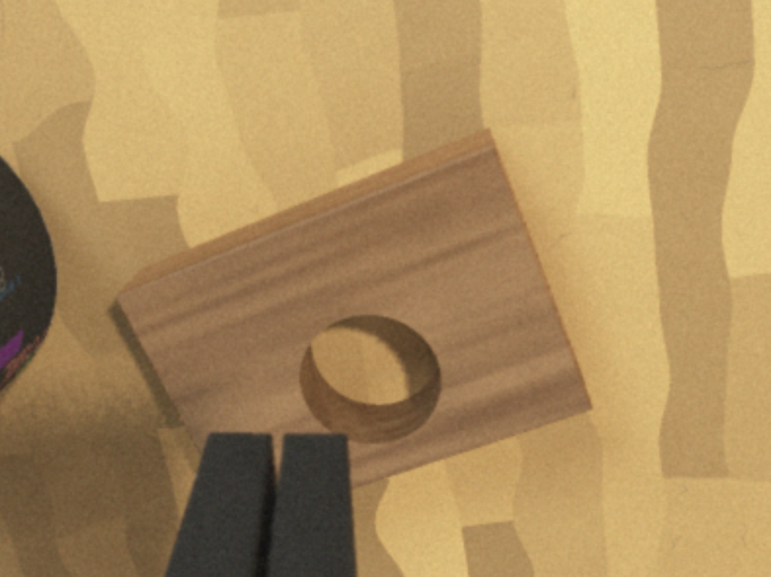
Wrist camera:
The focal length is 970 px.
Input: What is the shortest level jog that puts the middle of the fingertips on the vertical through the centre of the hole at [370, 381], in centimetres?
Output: 3
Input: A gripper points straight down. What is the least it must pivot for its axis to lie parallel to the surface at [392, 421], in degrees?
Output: 0
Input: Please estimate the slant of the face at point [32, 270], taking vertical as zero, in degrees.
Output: 0
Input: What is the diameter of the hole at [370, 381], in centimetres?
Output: 3
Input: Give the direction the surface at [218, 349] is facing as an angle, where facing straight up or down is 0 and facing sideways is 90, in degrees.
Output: 0
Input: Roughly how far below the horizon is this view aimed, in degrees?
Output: 70
